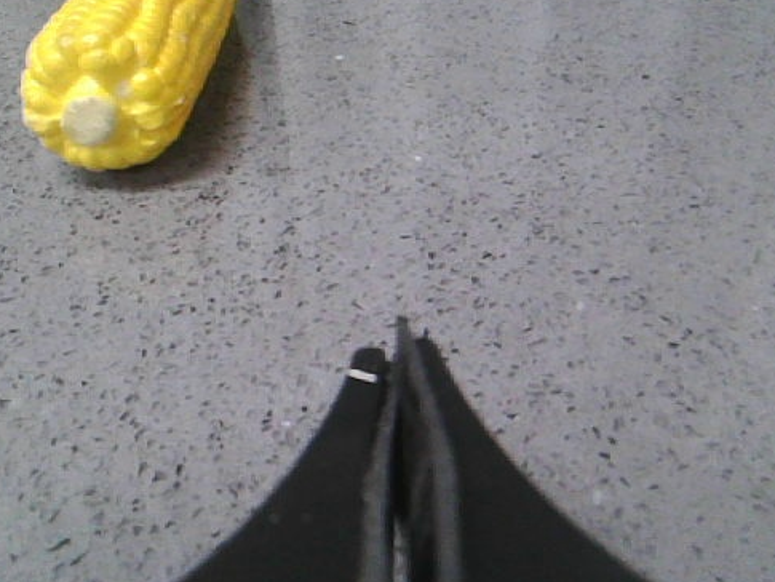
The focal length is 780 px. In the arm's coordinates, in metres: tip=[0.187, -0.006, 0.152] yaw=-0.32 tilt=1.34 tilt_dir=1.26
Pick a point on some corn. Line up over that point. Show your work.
Corn: at (133, 39)
Where the gripper would land: (417, 575)
Gap right in the image ≈ -0.073 m
Gap up in the image ≈ 0.129 m
Image right, in the arm's axes = (cos(yaw), sin(yaw)) = (cos(-0.32), sin(-0.32)) = (0.949, -0.315)
Image up, in the arm's axes = (-sin(yaw), cos(yaw)) = (0.315, 0.949)
Move = gap right * image right + gap up * image up = -0.073 * (0.949, -0.315) + 0.129 * (0.315, 0.949) = (-0.029, 0.145) m
Goal = tip + move = (0.187, -0.006) + (-0.029, 0.145) = (0.158, 0.139) m
Length of the move = sqrt((-0.029)^2 + 0.145^2) = 0.148 m
Lined up to begin with (within 0.02 m)? 0.148 >= 0.02, so no
